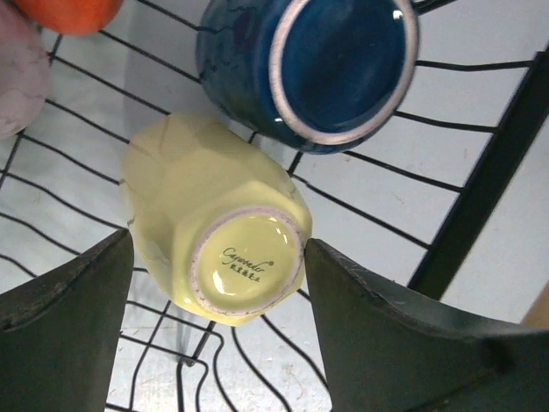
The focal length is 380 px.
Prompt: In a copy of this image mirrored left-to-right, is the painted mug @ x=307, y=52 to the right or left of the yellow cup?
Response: Left.

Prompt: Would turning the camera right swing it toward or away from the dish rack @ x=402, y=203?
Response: Toward.

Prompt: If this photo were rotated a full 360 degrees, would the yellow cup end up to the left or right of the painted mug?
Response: Left.

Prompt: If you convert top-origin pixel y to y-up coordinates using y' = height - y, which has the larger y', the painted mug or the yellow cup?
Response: The painted mug.

